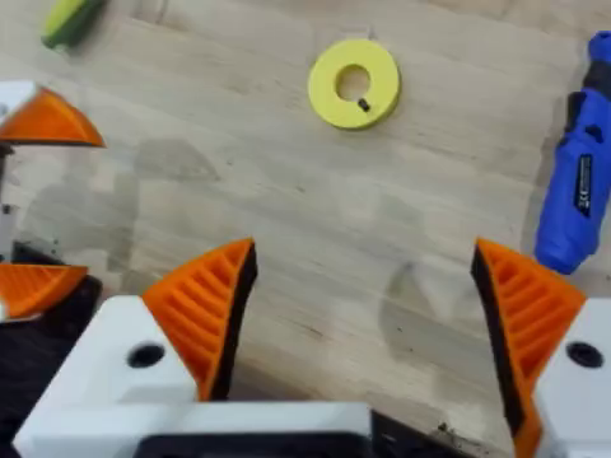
> If I'm looking through this camera, how far away is the screwdriver near column 588, row 160 (centimeters)?
35.0
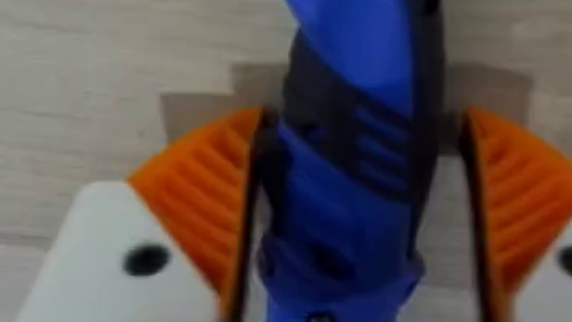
> If I'm looking through this camera, how far away is the screwdriver near column 348, row 132 (centimeters)?
16.5
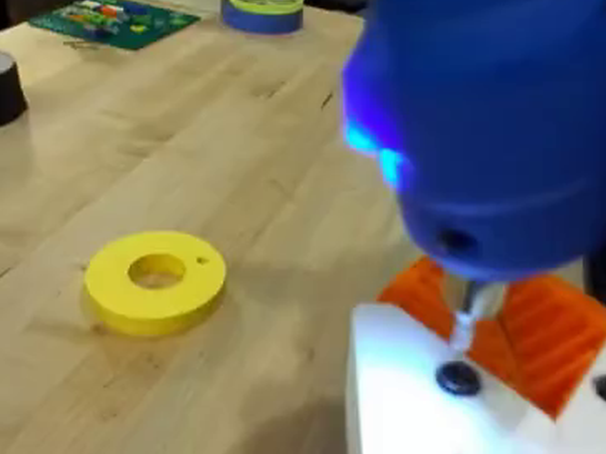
> If I'm looking through this camera, how far away is the yellow spool near column 157, row 281 (centimeters)?
41.4
